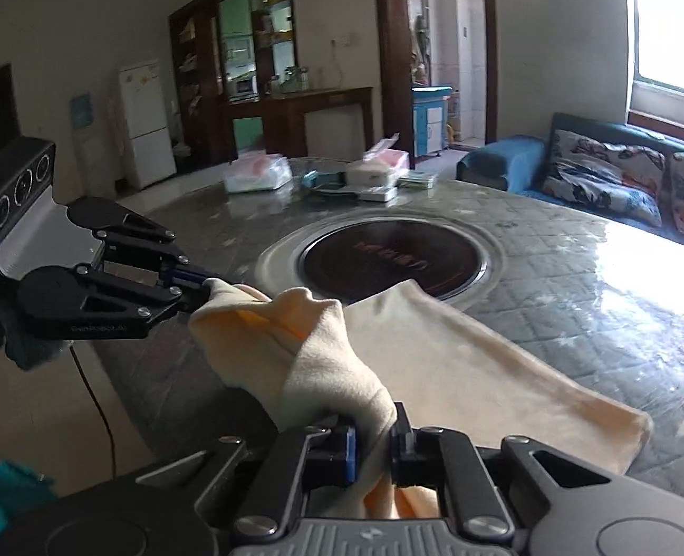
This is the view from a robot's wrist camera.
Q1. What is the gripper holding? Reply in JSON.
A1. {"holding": "cream-coloured cloth"}

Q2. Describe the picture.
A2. Two black grippers handle a pale cloth on a table with a round dark inset, in a room with a sofa and a white fridge.

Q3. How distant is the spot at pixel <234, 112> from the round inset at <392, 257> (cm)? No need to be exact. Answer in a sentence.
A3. In the real scene, the round inset at <392, 257> and the spot at pixel <234, 112> are separated by 272 centimeters, point to point.

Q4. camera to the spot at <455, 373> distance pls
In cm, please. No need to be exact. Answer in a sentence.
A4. The camera is separated from the spot at <455, 373> by 30 centimeters.

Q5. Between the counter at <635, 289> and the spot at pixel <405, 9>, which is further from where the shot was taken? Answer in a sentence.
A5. As for the spot at pixel <405, 9> and the counter at <635, 289>, the farther away is the spot at pixel <405, 9>.

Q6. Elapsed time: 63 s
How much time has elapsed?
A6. 63 seconds

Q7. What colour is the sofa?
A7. The sofa is blue.

